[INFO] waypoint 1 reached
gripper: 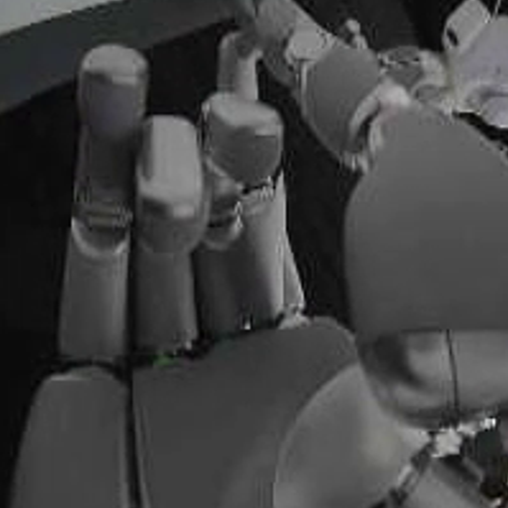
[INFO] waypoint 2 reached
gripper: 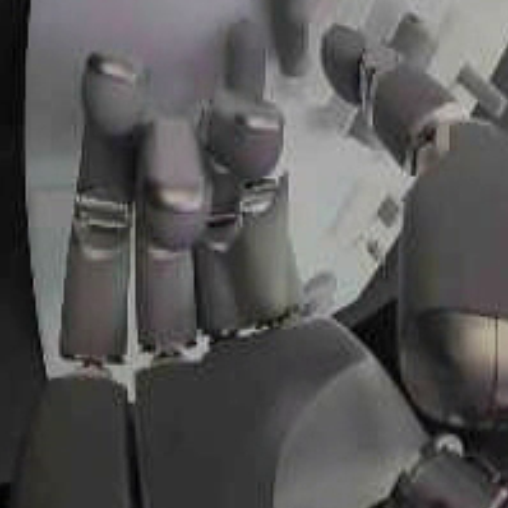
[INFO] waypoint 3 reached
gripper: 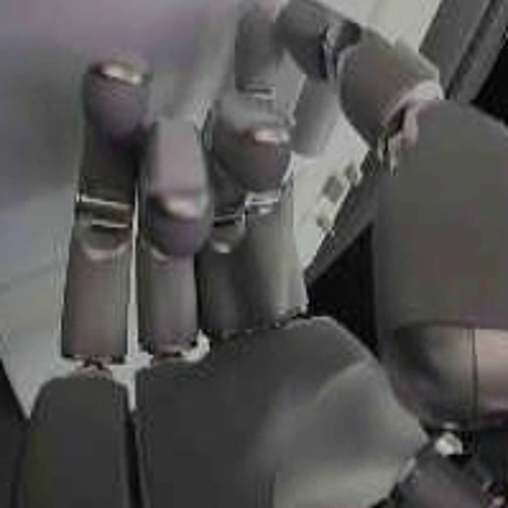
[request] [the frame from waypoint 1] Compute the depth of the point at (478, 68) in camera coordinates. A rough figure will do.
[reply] It's 0.28 m away.
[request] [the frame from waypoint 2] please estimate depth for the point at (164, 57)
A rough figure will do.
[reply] 0.11 m.
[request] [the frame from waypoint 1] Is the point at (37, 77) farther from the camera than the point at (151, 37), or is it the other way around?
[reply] That's the point at (151, 37).
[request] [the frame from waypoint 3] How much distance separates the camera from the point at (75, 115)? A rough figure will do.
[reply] It's 0.10 m away.
